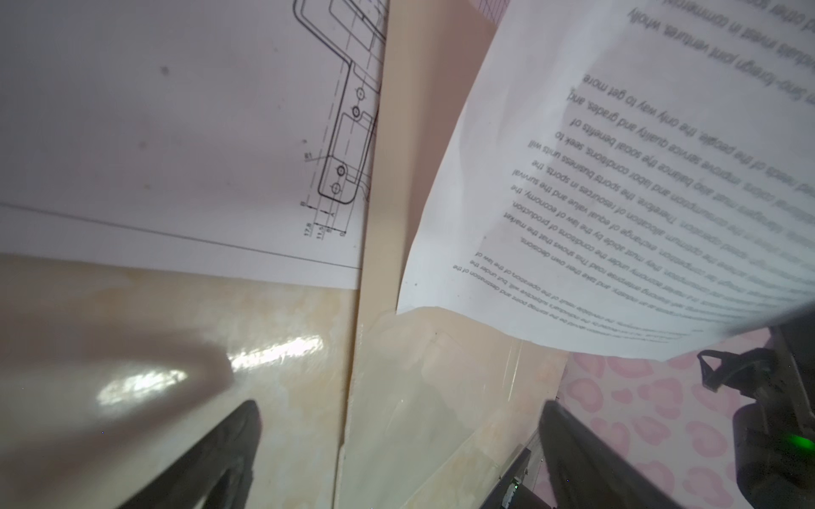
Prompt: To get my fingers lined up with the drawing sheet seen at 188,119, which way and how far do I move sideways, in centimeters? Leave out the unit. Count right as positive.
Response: -5.5

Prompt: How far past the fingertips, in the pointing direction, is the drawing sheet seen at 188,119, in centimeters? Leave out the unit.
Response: 2.3

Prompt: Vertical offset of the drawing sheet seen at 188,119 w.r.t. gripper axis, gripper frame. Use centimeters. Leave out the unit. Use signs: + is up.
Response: 8.4

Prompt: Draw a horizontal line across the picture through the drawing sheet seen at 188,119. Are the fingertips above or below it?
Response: below

